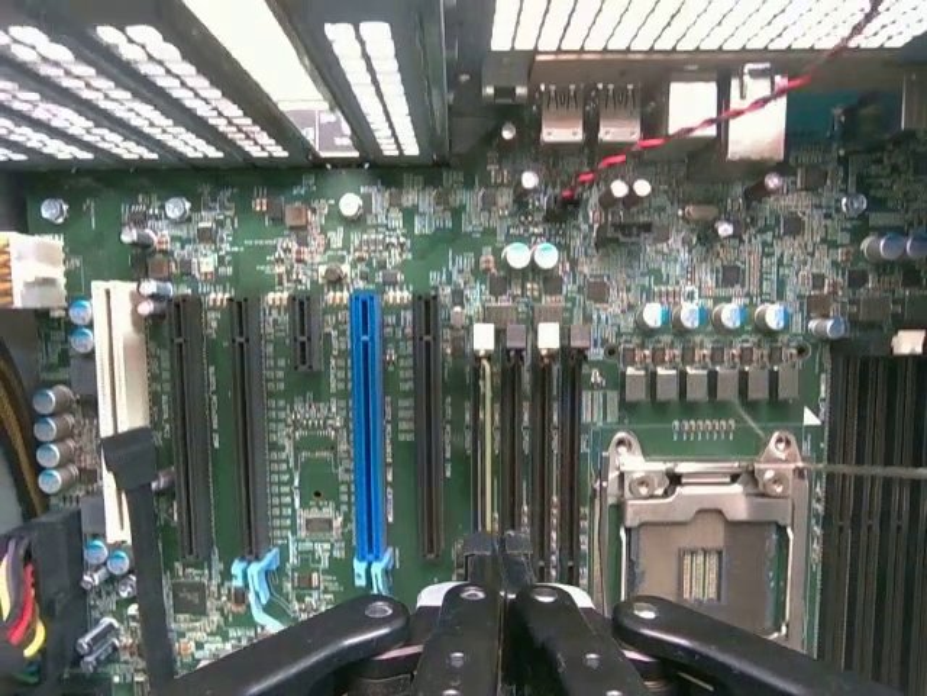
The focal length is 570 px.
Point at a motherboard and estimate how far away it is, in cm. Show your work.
Location: (378, 366)
Edges: (50, 431), (828, 385)
Span in the image = √((828 - 50)² + (431 - 385)²) = 779 px
Actual span ≈ 26.8 cm
Depth = focal length × actual span / span in the image = 570 × 26.8 / 779 = 19.6 cm
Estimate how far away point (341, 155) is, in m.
0.181
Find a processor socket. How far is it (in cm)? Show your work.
Location: (713, 532)
Edges: (618, 531), (808, 541)
Span in the image = √((808 - 618)² + (541 - 531)²) = 190 px
Actual span ≈ 6.8 cm
Depth = focal length × actual span / span in the image = 570 × 6.8 / 190 = 20.4 cm
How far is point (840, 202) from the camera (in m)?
0.193
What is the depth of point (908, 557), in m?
0.201
